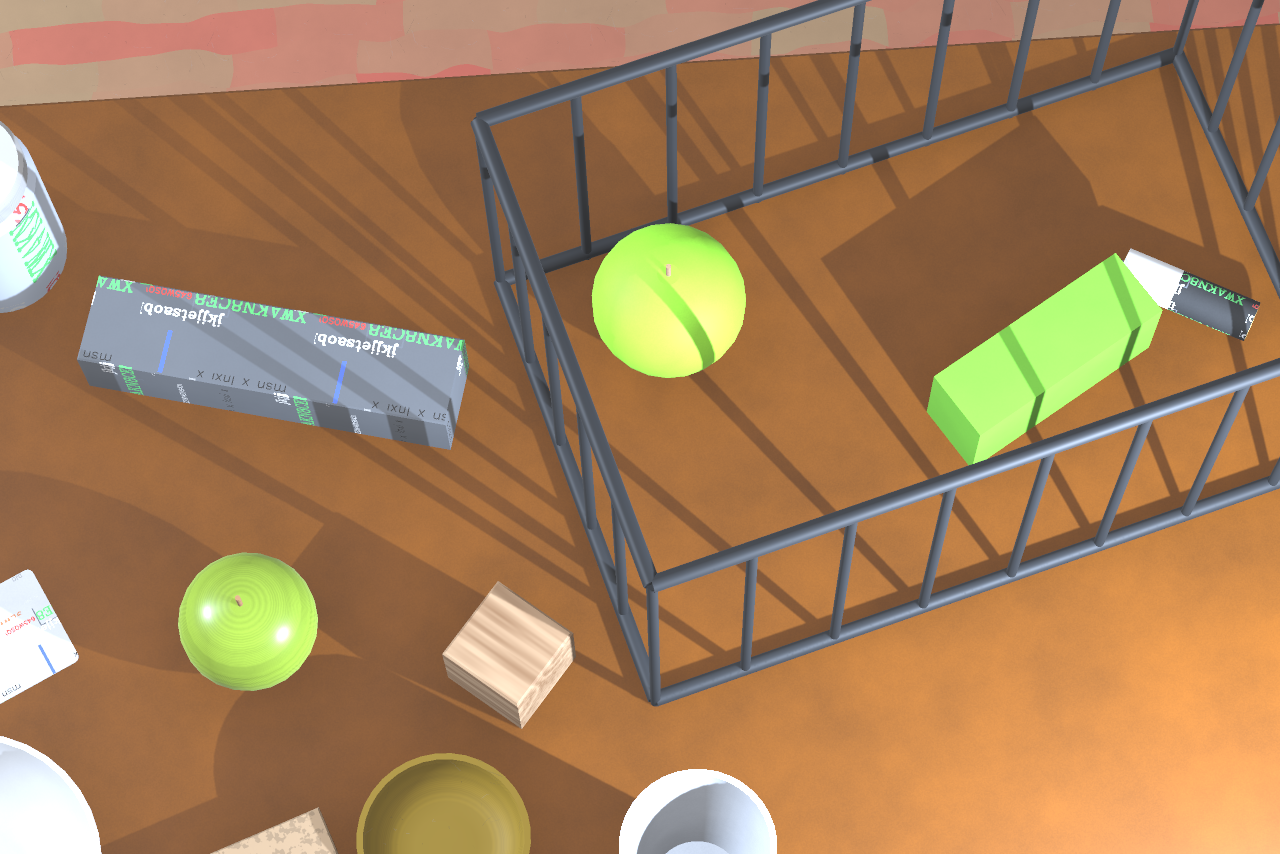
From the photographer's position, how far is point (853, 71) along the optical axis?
159.1cm

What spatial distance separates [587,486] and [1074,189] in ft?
1.03

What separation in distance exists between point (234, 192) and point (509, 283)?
0.15m

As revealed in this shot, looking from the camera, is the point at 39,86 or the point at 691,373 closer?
the point at 691,373

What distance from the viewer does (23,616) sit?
1634 millimetres

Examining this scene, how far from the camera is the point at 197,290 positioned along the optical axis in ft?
5.54

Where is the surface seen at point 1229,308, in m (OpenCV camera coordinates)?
(0.292, -0.059, 1.658)

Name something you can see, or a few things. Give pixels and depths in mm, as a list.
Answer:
- cube (509, 654): 1579 mm
- box (274, 362): 1635 mm

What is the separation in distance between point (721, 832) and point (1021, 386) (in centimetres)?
25.9

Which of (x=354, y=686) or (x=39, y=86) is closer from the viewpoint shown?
(x=354, y=686)

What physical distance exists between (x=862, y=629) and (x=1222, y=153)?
31.2cm

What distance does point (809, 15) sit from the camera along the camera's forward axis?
1.51 m

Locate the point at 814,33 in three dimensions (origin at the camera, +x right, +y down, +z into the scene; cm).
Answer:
(14.3, -32.3, 274.8)

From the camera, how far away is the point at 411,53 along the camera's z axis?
2.75 meters

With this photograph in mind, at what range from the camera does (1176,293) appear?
1.66 m

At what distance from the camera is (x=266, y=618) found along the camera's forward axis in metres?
1.57

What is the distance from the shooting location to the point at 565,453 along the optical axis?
5.411ft
